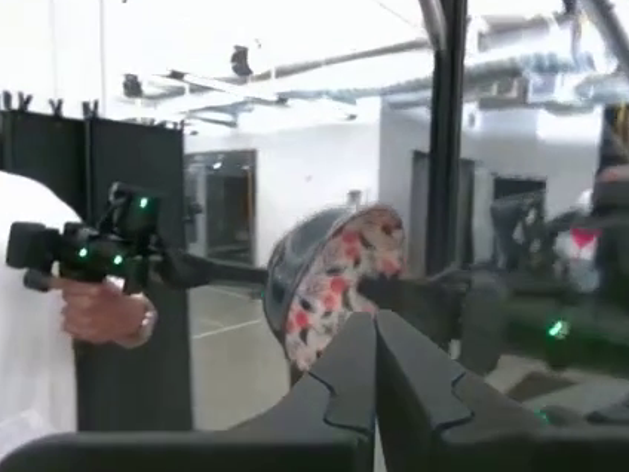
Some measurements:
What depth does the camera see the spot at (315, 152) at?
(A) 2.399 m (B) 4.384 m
B

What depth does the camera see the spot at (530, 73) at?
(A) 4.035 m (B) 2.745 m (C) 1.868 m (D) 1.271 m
A

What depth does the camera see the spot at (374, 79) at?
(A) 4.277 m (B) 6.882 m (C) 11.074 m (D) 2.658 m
A

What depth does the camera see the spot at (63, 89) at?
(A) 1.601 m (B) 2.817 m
B

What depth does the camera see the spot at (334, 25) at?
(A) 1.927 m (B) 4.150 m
B

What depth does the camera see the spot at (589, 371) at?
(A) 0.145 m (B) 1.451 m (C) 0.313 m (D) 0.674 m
C

